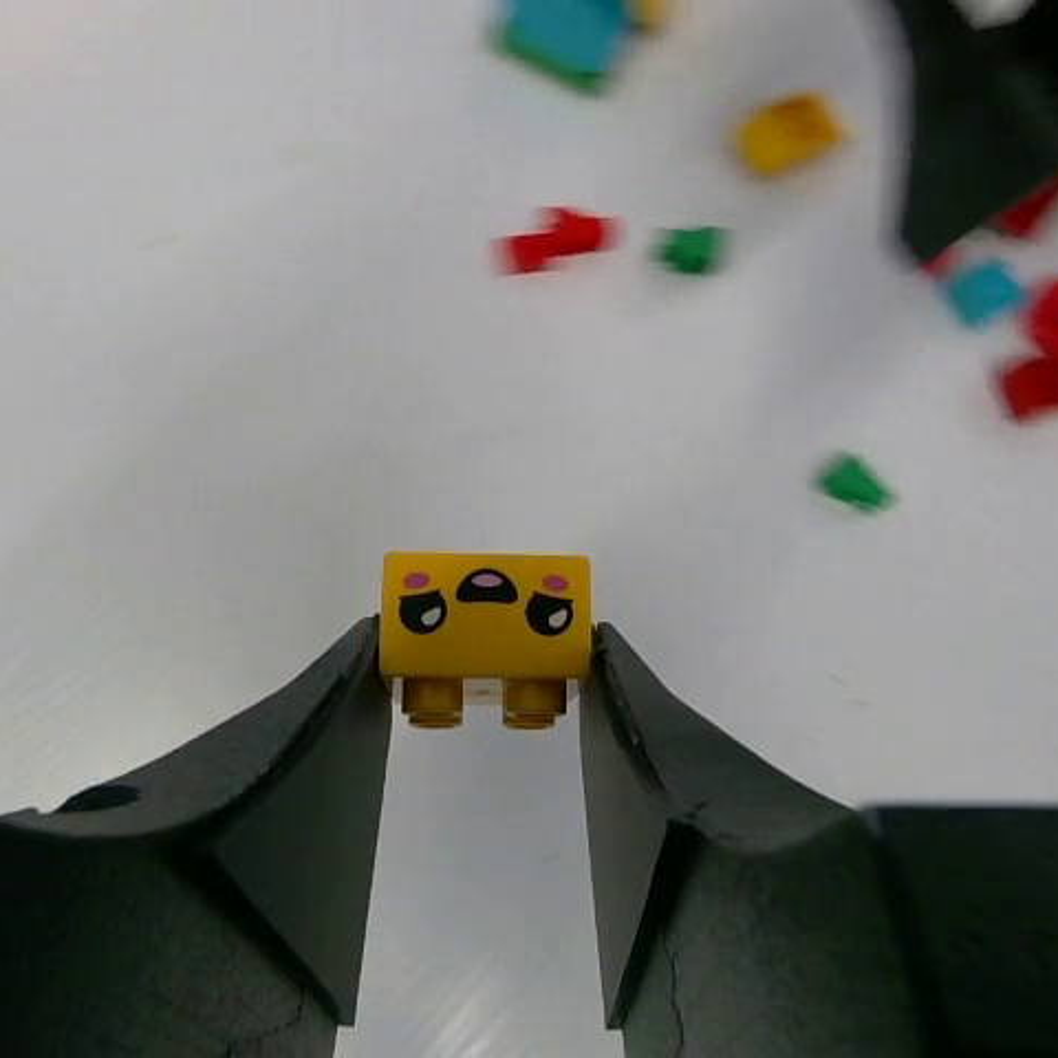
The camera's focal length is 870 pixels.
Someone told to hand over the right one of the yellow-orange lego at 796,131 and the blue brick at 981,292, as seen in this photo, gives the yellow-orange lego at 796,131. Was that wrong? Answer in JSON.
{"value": "yes"}

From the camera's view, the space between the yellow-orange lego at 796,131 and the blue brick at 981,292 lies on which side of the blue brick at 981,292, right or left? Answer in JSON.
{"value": "left"}

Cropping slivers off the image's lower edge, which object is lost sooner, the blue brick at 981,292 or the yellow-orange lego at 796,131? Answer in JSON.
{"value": "the blue brick"}

